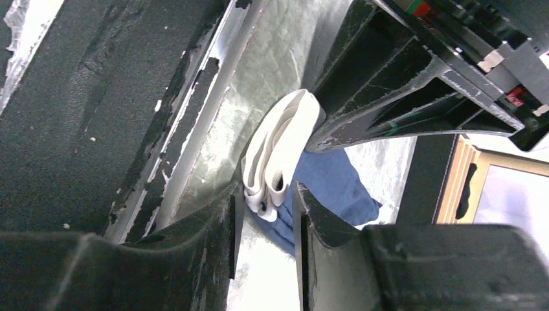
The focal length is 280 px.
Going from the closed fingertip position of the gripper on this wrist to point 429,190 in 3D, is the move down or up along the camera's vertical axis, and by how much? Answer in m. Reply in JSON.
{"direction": "down", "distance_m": 0.030}

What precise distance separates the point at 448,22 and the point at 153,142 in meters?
0.13

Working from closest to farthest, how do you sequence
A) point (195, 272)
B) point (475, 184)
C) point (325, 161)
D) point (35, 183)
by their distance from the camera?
point (195, 272), point (35, 183), point (325, 161), point (475, 184)

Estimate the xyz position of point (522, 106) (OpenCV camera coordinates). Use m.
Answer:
(0.128, -0.025, 0.147)

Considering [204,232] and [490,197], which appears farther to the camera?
[490,197]

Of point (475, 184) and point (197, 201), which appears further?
point (475, 184)

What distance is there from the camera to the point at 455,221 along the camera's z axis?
51.8 centimetres

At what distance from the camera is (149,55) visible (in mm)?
106

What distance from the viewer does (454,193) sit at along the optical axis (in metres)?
0.43

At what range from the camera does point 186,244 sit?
0.07 metres

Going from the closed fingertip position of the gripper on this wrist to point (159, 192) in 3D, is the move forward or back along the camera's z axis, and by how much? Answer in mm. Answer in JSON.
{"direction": "back", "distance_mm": 27}

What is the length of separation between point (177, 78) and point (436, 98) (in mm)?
118

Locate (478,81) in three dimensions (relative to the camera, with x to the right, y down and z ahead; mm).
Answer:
(84, -31, 118)

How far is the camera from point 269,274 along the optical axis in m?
0.20

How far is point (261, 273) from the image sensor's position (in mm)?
189

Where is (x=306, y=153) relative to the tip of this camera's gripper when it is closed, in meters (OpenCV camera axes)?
(0.023, -0.019, 0.032)

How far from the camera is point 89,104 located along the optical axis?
9.5 cm

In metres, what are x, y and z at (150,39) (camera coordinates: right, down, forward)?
(-0.049, -0.043, 0.105)

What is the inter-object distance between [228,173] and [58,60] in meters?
0.09

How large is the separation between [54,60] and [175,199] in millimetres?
69

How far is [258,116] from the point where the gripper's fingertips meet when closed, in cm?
4.1

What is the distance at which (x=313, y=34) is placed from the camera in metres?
0.18

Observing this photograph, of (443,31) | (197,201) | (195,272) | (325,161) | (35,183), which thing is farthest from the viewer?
(325,161)

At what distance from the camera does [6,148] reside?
82 millimetres

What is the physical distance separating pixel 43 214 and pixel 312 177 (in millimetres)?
141

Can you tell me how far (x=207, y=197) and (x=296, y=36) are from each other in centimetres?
10.6

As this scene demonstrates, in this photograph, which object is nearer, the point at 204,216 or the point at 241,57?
the point at 204,216
